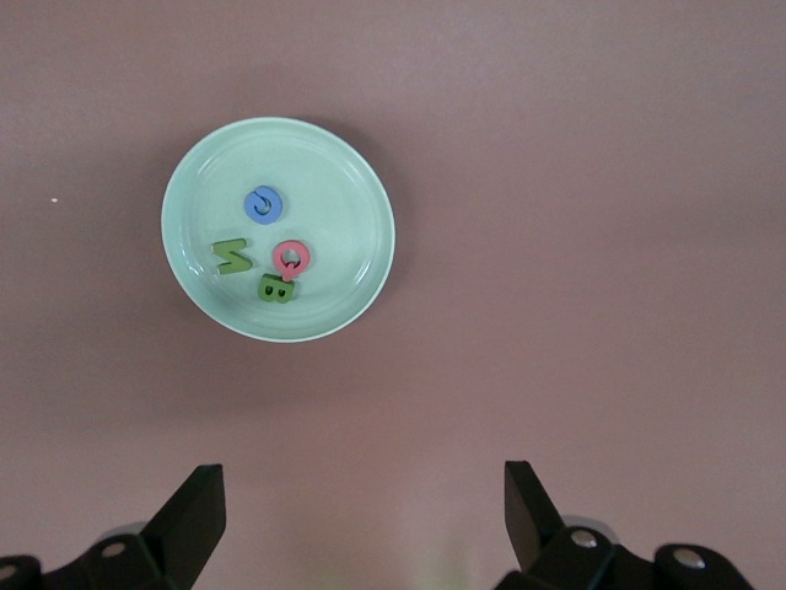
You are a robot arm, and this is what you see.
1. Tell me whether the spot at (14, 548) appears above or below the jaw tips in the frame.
below
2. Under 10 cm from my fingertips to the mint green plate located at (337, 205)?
no
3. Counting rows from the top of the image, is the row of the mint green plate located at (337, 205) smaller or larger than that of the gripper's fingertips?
smaller
